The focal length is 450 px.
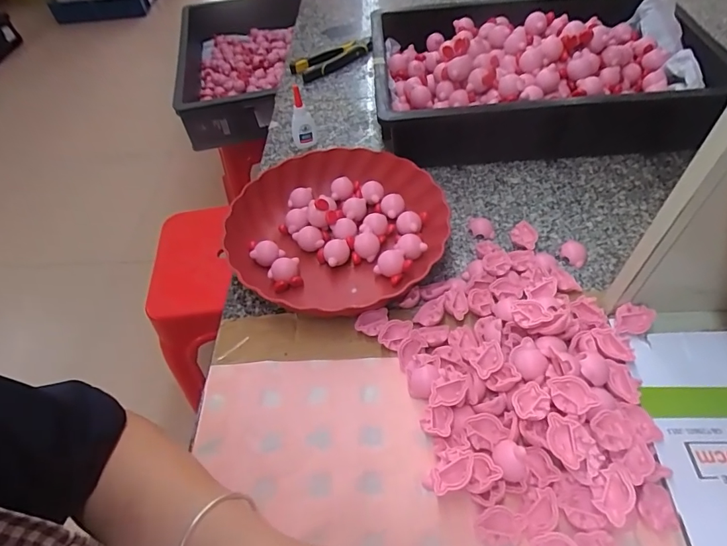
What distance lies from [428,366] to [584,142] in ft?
1.23

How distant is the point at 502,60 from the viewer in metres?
0.60

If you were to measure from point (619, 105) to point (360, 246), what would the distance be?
34.0cm

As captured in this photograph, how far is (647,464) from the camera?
1.061 ft

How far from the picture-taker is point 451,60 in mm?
590

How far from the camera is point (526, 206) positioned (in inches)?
21.42

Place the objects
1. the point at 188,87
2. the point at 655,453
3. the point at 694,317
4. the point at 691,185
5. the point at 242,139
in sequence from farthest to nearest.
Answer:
the point at 188,87, the point at 242,139, the point at 694,317, the point at 655,453, the point at 691,185

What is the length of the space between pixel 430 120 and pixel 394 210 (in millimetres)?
112

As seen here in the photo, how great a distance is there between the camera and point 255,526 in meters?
0.29

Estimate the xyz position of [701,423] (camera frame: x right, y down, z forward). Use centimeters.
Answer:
(26.7, 11.8, 35.2)

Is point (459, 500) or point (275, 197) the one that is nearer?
point (459, 500)

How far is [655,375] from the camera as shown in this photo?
0.37 metres

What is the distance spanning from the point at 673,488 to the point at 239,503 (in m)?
0.31

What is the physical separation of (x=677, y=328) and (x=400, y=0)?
852 millimetres

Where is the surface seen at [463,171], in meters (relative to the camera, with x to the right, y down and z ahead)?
(0.132, -0.133, 0.588)

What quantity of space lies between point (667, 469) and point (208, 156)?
8.532 ft

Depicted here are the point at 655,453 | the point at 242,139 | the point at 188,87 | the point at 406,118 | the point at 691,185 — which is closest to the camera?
the point at 691,185

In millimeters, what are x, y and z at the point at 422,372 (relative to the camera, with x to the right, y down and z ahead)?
(52, 86, 389)

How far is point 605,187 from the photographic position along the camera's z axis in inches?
21.66

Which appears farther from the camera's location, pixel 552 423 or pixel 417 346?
pixel 417 346

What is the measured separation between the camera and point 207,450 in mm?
375

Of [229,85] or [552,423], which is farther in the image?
[229,85]

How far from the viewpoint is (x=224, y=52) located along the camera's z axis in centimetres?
120.9
